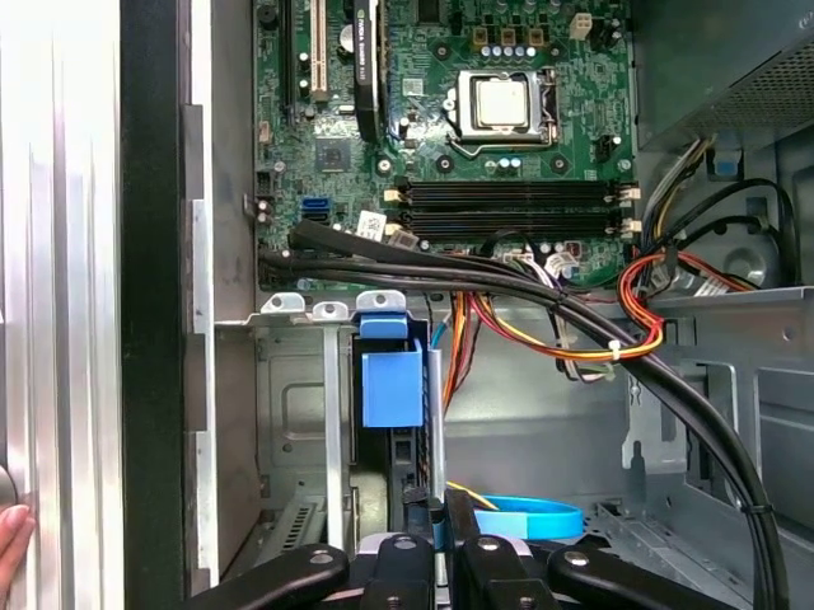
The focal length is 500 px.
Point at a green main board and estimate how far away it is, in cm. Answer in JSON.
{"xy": [592, 79], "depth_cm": 33.1}
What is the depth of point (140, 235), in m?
0.157
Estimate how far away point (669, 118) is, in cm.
30.5
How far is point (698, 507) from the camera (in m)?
0.272
